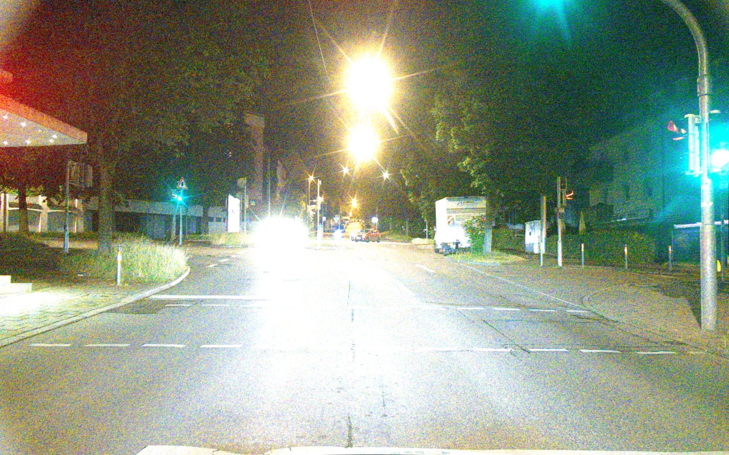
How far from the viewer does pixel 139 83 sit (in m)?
17.3

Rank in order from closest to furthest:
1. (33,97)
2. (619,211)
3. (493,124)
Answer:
(33,97)
(493,124)
(619,211)

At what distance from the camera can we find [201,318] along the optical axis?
10.1m

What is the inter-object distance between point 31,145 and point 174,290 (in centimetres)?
427

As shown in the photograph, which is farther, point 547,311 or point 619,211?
point 619,211

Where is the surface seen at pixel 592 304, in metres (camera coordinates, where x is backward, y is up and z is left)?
(-12.55, -1.58, -4.53)

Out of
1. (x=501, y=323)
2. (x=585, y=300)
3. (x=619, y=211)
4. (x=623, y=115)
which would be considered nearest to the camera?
(x=501, y=323)

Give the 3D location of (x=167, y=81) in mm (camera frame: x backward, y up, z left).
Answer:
(-16810, 3733, 5573)

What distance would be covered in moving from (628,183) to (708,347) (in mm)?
37034

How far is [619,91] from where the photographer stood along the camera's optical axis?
26970 mm

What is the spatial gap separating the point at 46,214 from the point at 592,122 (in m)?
42.5

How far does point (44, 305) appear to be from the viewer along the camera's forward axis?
10.8 meters

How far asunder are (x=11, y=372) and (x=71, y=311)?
4142mm

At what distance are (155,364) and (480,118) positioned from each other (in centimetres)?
2100

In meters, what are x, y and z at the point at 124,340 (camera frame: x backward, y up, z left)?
(-8.17, -1.48, 3.28)

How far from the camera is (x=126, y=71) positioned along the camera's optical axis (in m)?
14.8

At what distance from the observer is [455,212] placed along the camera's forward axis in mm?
32103

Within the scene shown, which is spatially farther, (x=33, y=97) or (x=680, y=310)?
(x=33, y=97)

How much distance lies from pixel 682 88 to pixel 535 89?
16.4 metres

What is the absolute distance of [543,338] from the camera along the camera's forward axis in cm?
855

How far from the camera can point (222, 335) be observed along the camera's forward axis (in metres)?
8.56

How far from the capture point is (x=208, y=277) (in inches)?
696
